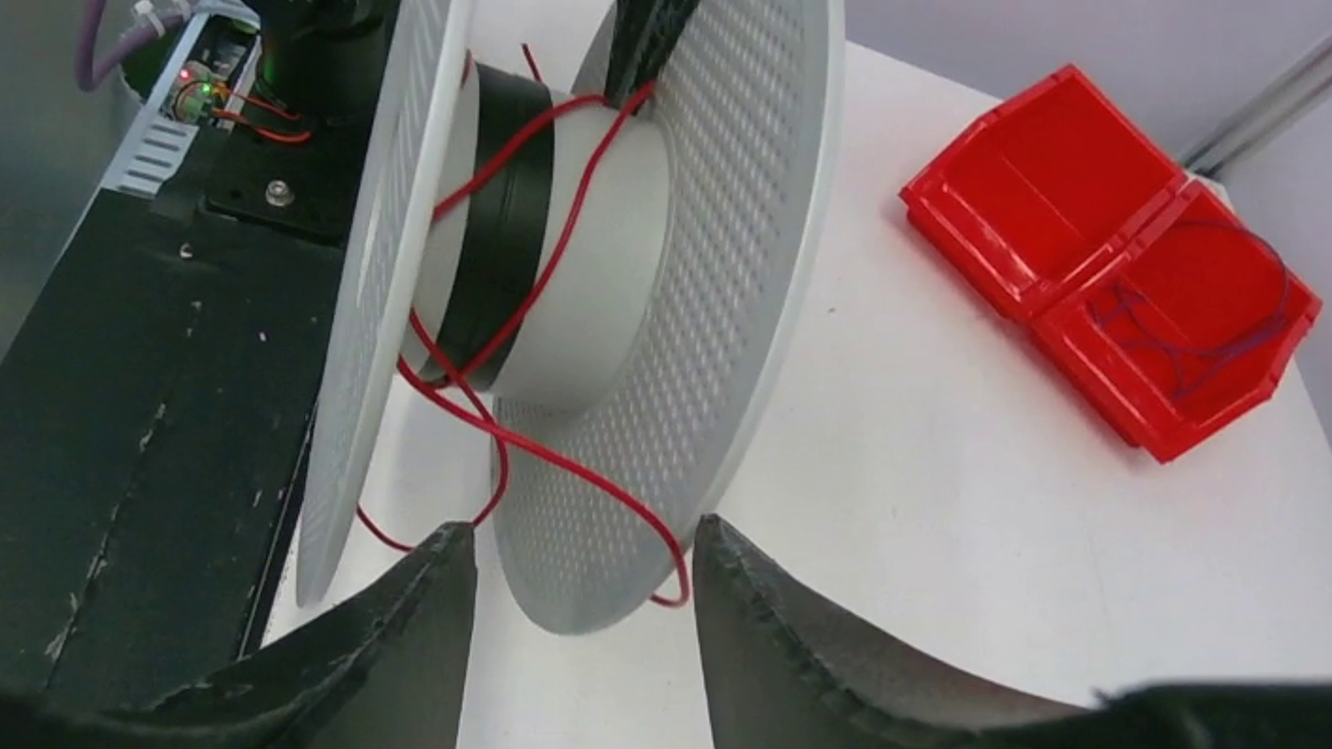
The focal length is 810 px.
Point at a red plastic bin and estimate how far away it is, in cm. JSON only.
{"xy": [1102, 248], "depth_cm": 50.6}
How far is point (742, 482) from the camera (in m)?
0.428
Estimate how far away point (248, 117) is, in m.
0.433
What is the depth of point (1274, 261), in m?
0.551
